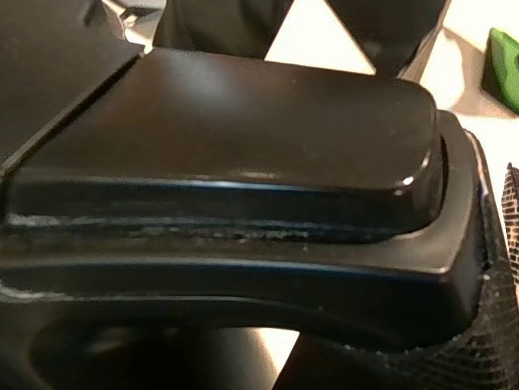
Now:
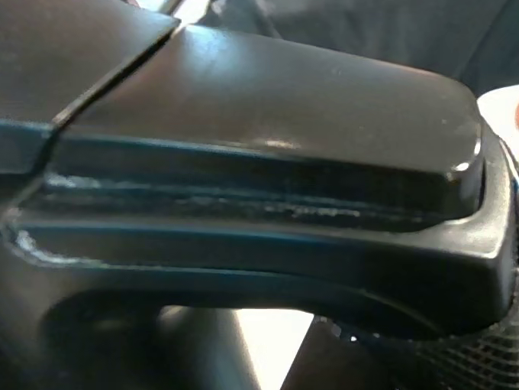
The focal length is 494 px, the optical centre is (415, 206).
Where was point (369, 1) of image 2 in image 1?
out of view
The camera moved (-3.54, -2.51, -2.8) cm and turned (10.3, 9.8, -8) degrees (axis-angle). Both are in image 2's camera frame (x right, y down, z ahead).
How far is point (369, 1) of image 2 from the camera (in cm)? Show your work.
In image 1: out of view, so can't triangulate
Depth by eye ~ 56.0 cm
